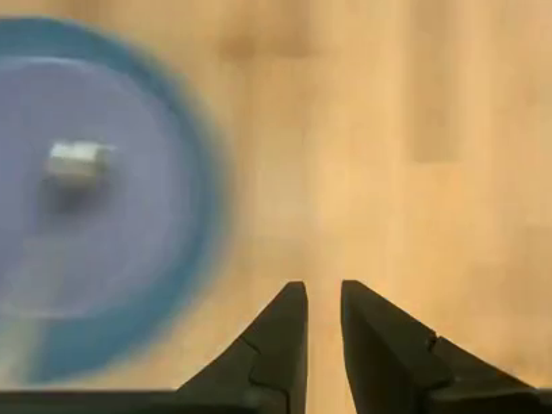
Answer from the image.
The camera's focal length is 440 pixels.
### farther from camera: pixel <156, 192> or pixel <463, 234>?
pixel <463, 234>

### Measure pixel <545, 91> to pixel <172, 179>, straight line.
around 363 mm

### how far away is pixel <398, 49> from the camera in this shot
around 389 mm

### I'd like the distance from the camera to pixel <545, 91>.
around 423 mm

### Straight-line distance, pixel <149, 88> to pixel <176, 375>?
around 221 mm

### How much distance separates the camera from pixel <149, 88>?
around 334 mm

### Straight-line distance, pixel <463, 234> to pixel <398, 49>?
around 176 mm

